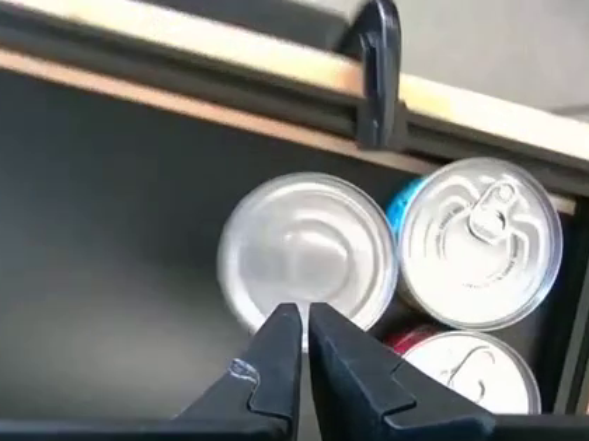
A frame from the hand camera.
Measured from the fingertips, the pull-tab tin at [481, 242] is 15.7 cm away.
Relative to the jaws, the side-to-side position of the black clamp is 4.3 cm to the right.
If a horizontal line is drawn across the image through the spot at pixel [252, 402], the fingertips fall above it.
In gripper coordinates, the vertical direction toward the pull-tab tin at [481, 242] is down.
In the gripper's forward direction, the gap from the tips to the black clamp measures 14.7 cm.
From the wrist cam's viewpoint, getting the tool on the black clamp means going up.
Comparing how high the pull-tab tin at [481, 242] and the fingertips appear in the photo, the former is higher.
